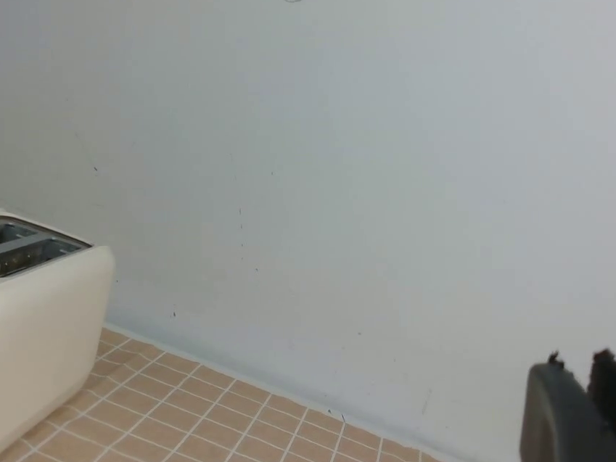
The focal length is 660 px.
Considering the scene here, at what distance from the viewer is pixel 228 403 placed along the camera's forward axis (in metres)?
0.767

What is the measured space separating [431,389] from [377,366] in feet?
0.232

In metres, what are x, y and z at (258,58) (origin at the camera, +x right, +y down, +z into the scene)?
(-0.058, -0.202, 0.781)

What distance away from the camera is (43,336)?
52.6 cm

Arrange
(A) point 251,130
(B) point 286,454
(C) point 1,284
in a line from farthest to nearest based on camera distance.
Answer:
(A) point 251,130
(B) point 286,454
(C) point 1,284

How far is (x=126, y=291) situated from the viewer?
2.837 ft

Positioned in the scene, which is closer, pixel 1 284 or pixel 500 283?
pixel 1 284

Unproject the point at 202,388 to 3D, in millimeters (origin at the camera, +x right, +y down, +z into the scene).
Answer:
(-126, 189, 787)

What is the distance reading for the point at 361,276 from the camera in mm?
797

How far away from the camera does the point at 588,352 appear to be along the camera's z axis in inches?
29.86

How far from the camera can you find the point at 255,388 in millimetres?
829

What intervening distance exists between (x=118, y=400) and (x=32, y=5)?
1.631 feet

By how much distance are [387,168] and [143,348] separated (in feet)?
1.267

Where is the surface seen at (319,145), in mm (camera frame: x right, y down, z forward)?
(14, -101, 782)

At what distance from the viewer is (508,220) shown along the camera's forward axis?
75.2 cm

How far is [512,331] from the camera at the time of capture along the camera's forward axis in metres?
0.771

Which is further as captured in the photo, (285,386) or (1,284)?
(285,386)

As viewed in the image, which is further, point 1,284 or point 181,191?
point 181,191

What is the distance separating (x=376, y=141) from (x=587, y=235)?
26.0cm

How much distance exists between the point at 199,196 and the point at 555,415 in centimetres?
75.5

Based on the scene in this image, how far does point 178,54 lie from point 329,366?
42.3 centimetres

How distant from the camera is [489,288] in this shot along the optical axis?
0.769m

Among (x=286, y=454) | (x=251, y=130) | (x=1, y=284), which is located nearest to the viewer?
(x=1, y=284)
